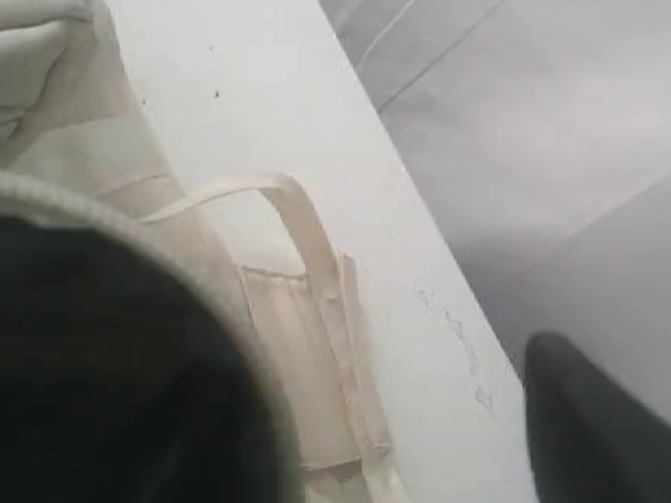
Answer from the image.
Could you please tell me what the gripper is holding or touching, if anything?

Nothing that can be clearly seen

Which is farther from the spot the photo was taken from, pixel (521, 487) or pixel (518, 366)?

pixel (518, 366)

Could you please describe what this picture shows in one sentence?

A close-up view shows cream fabric with a looped strap lying on a white surface, with a large dark rounded shape at the lower left and a blurry dark shape at the lower right.

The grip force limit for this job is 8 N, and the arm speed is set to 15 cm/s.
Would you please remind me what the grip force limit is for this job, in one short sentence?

The grip force limit is 8 N.

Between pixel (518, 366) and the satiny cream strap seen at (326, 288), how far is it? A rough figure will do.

20 cm

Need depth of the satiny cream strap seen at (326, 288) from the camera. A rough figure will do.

45 cm

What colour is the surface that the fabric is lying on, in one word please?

White

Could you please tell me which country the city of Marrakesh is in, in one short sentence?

Marrakesh is in Morocco.

